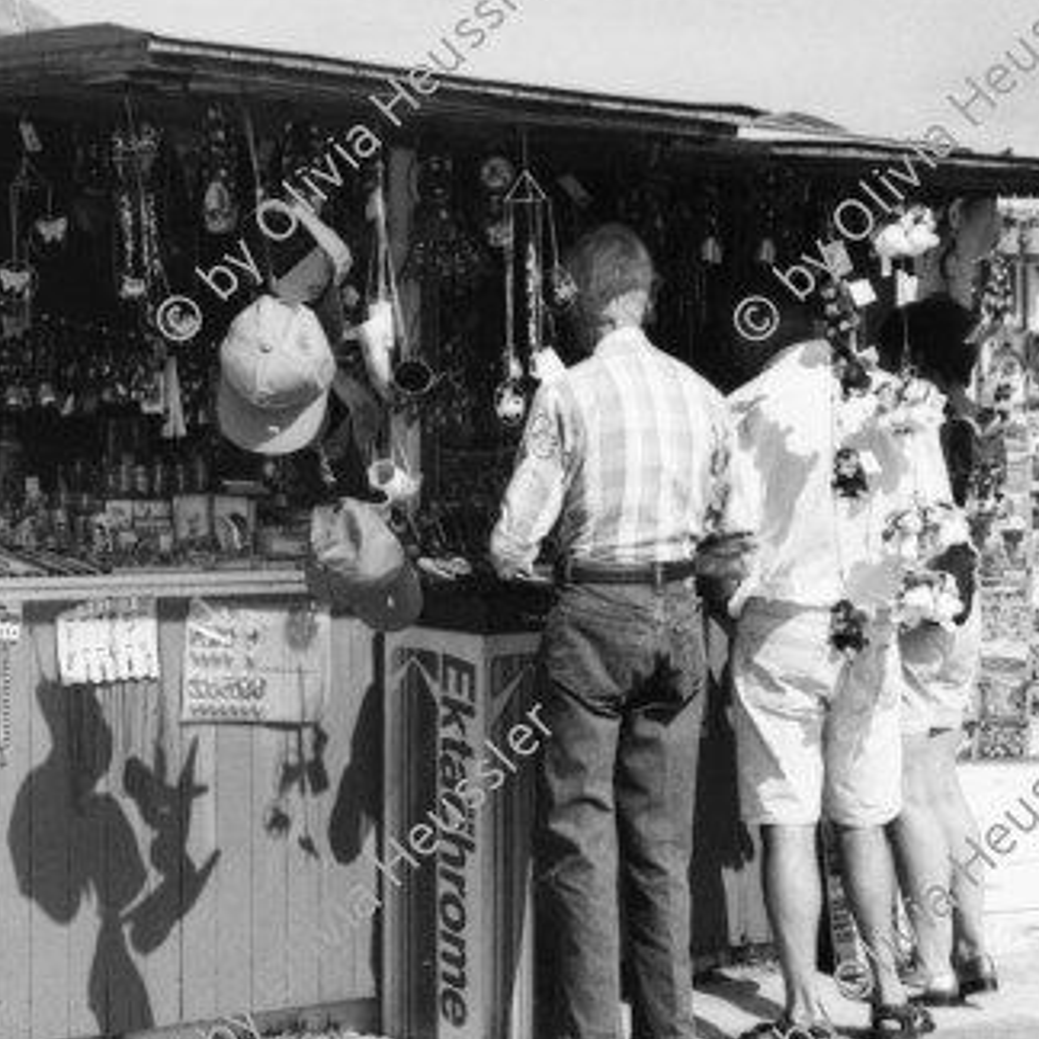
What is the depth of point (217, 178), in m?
5.98
